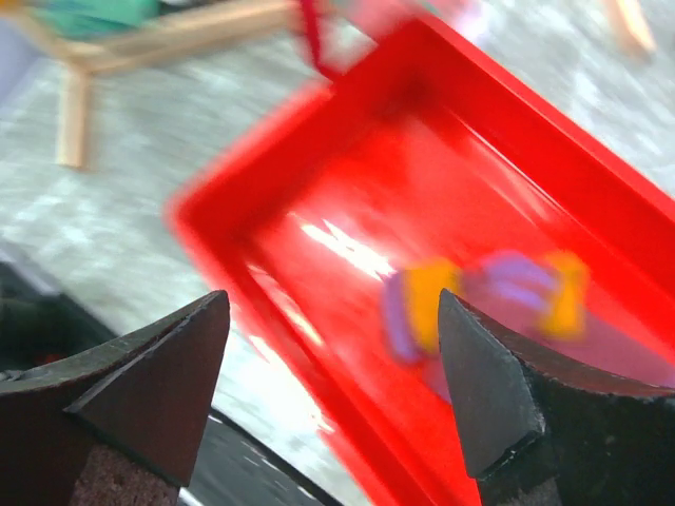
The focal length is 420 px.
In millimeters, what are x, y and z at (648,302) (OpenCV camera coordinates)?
(247, 42, 335)

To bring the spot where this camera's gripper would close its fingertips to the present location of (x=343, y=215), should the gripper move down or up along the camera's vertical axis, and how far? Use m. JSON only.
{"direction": "up", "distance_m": 0.052}

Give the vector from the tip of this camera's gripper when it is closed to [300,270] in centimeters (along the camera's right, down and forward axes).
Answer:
(-3.8, 0.0, 24.2)

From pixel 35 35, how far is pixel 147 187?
0.214 m

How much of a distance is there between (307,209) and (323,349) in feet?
0.440

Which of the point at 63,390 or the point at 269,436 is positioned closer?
the point at 63,390

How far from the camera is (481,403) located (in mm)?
101

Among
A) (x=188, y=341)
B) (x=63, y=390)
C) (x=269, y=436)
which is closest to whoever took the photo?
(x=63, y=390)

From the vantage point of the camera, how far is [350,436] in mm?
296

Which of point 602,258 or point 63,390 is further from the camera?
point 602,258

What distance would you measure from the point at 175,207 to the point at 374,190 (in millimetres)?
180

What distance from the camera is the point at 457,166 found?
1.282ft

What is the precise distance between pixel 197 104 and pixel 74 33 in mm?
168

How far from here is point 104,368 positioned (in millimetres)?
79

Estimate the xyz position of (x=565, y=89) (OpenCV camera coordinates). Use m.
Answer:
(0.212, -0.156, 0.395)

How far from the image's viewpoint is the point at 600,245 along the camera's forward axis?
35.2 centimetres

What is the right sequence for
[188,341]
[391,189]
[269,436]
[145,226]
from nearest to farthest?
[188,341], [269,436], [391,189], [145,226]

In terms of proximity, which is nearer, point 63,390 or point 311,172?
point 63,390

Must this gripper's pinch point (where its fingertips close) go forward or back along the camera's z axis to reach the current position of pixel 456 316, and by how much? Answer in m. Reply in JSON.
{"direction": "back", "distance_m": 0.024}

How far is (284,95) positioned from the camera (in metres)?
0.443

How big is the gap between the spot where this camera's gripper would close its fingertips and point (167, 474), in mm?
72

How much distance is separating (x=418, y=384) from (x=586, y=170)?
0.215m

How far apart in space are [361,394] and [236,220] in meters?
0.204

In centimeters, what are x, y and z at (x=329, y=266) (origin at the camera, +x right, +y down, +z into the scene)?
(-1.5, 1.4, 38.7)

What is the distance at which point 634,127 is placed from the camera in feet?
1.235

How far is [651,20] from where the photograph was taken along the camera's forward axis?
0.399 meters

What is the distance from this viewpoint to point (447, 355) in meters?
0.136
